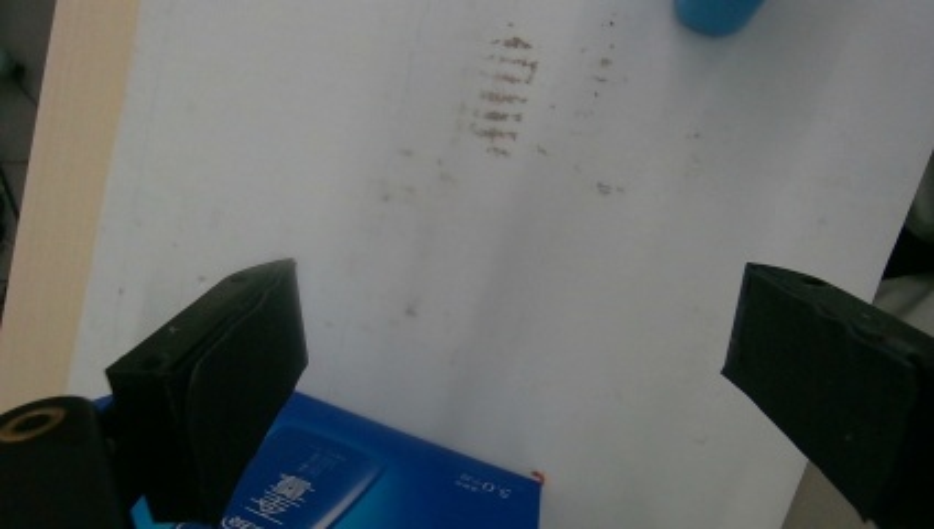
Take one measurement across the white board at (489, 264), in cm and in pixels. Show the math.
Actual size ≈ 51.9 cm
Edge pixels: (93, 264), (882, 264)
Size in the image = 882 − 93 = 789 px
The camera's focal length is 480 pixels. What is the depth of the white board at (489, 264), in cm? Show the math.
Depth = focal length × actual size / size in the image = 480 × 51.9 / 789 = 31.6 cm
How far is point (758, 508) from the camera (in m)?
0.286
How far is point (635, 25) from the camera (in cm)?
27.9
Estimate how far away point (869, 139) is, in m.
0.264
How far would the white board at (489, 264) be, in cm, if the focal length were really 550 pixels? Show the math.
Depth = focal length × actual size / size in the image = 550 × 51.9 / 789 = 36.2 cm
